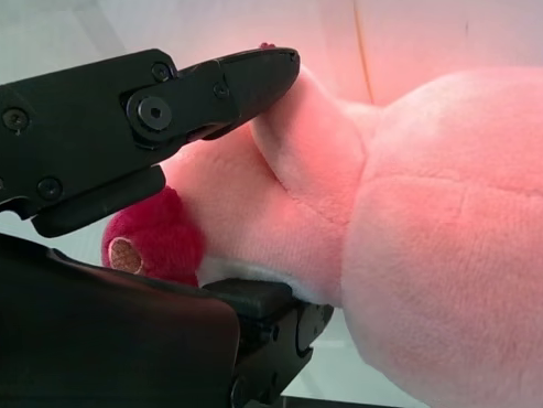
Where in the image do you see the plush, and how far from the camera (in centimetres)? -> (380, 260), 10cm
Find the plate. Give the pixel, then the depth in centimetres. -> no plate visible
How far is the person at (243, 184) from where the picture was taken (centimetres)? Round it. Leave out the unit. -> not in this picture
